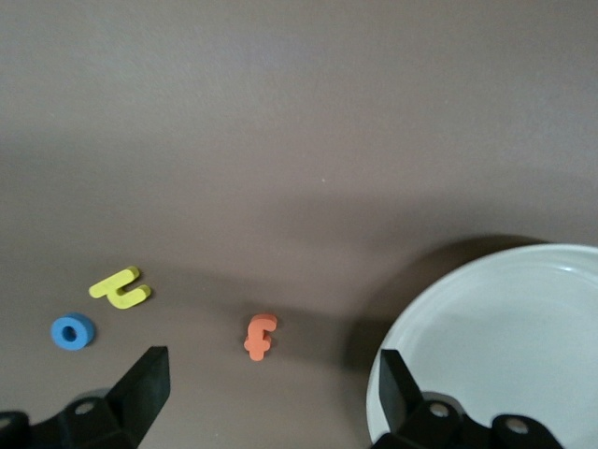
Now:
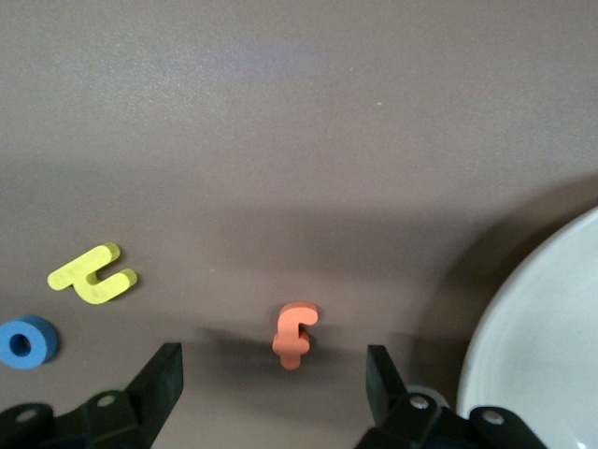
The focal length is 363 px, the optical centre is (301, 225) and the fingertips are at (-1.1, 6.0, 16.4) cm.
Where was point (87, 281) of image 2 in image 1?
[116, 292]
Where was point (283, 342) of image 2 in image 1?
[251, 342]
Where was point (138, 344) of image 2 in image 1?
[150, 338]
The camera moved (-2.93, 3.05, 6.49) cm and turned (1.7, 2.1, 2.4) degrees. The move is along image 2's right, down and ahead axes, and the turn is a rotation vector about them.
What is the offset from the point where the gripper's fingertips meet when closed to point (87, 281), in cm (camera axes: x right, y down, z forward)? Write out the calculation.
Match in image 1: (116, 292)
Lens distortion: small
With the camera's turn undone = (116, 292) rotated by (-1.7, -2.1, -2.4) degrees = (101, 313)
Disparity in y = 313 - 281 = 32 px
Pixels from centre = 313 - 225 = 88 px
Depth = (focal length * move down - pixels from centre * move ahead) / disparity = (363 * 3.05 - 88 * 6.49) / 32 = (1107.15 - 571.12) / 32 = 536.03 / 32 = 16.8 cm
Right of the camera = (x - centre x) * depth / focal length = (87 - 301) * 16.8 / 363 = -9.9 cm
Down from the camera = (y - centre y) * depth / focal length = (281 - 225) * 16.8 / 363 = 2.6 cm
Offset = (right, down, depth) - fingertips = (-9.9, 2.6, 16.8) - (-1.1, 6.0, 16.4) = (-8.8, -3.4, 0.4) cm
Between the fingers? no
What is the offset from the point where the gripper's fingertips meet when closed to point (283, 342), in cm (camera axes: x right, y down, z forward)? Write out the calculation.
Match in image 1: (251, 342)
Lens distortion: small
With the camera's turn undone = (251, 342) rotated by (-1.7, -2.1, -2.4) degrees = (242, 357)
Disparity in x = 242 - 283 = -41 px
Pixels from centre = 242 - 301 = -59 px
Depth = (focal length * move right - pixels from centre * move ahead) / disparity = (363 * (-2.93) - (-59) * 6.49) / (-41) = (-1063.59 - (-382.91)) / (-41) = -680.68 / (-41) = 16.6 cm
Right of the camera = (x - centre x) * depth / focal length = (283 - 301) * 16.6 / 363 = -0.8 cm
Down from the camera = (y - centre y) * depth / focal length = (342 - 225) * 16.6 / 363 = 5.4 cm
Offset = (right, down, depth) - fingertips = (-0.8, 5.4, 16.6) - (-1.1, 6.0, 16.4) = (0.3, -0.6, 0.2) cm
Between the fingers? yes
